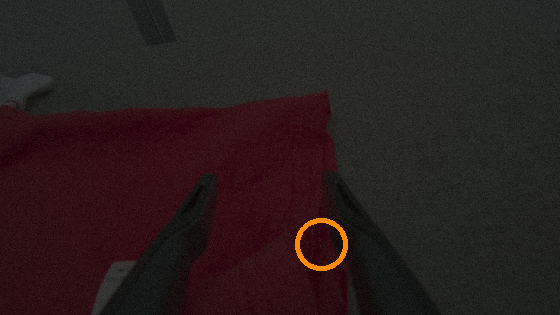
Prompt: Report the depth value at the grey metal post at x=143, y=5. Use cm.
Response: Around 55.3 cm

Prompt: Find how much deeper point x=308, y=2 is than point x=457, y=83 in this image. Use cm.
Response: Around 37.0 cm

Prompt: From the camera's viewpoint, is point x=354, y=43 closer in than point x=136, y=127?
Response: No

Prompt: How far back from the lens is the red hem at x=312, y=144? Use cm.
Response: Around 15.3 cm

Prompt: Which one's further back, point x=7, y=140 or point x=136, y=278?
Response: Point x=7, y=140

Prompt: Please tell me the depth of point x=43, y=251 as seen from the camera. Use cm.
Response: Around 12.0 cm

